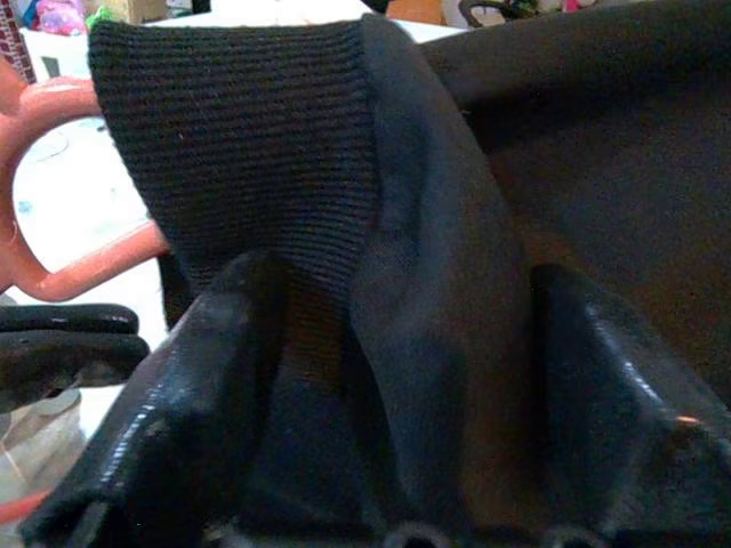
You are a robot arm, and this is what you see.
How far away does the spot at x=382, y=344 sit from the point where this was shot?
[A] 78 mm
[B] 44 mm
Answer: A
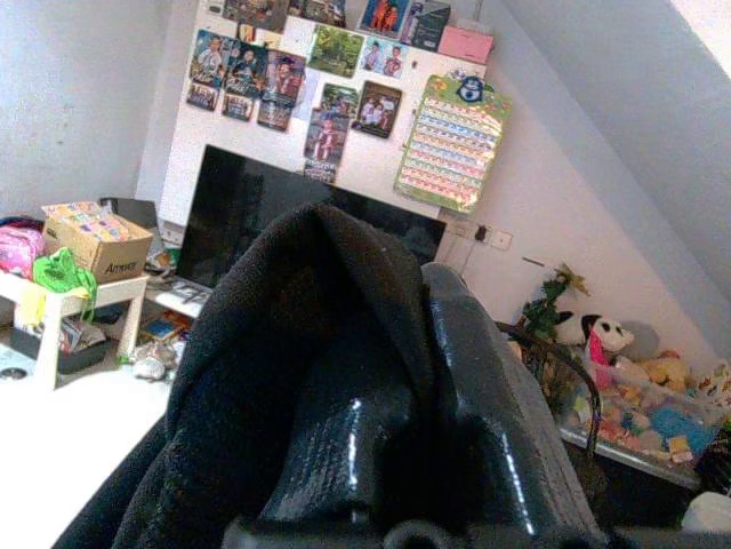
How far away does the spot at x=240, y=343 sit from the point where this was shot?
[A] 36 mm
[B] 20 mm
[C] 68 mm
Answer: C
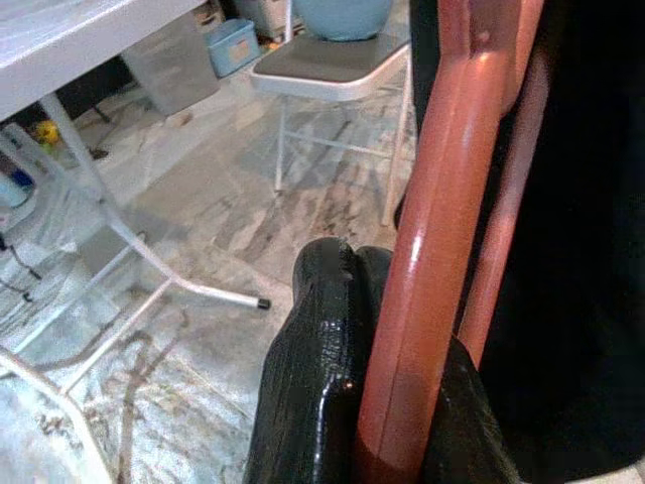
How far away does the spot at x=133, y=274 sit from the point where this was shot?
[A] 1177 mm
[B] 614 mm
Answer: A
